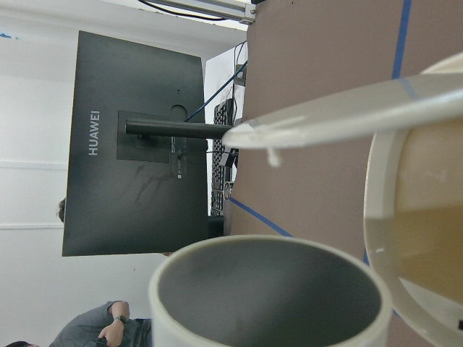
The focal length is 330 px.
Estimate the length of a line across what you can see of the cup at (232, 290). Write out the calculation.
True span ≈ 8.4 cm
Edge pixels: (149, 290), (387, 290)
Span in pixels = 387 − 149 = 238 px
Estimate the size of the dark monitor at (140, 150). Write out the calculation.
True span ≈ 52.7 cm
Edge pixels: (134, 252), (148, 46)
Span in pixels = √((148 − 134)² + (252 − 46)²) = 206 px
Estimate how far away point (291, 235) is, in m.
0.521
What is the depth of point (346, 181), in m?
0.407
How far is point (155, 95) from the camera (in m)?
0.845
